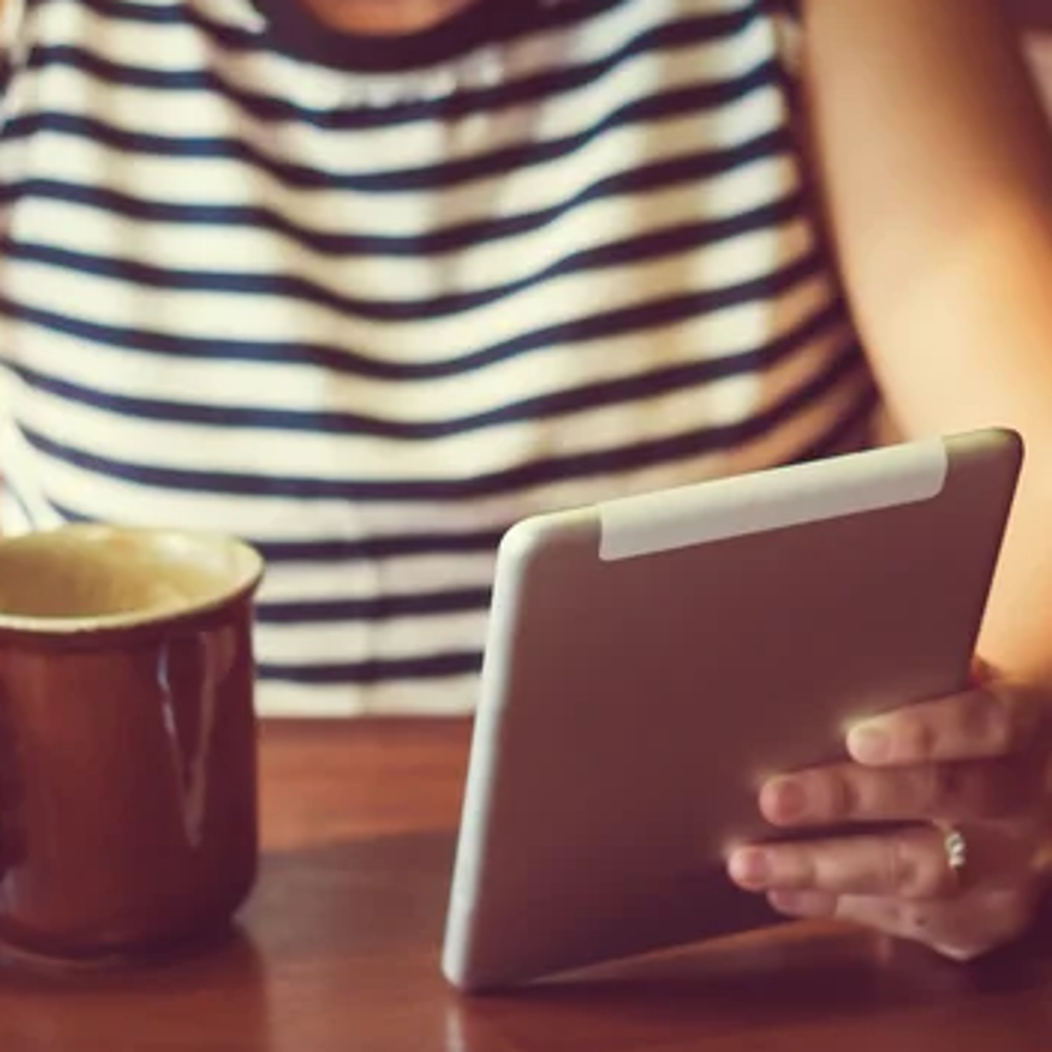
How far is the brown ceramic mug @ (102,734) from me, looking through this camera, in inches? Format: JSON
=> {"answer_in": 37.5}
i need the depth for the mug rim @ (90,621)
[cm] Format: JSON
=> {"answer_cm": 94.6}
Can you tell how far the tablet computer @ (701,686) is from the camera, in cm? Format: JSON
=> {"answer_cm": 93.2}
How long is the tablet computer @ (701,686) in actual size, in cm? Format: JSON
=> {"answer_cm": 20.8}
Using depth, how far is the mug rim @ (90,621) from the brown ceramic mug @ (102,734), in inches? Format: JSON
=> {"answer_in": 1.3}
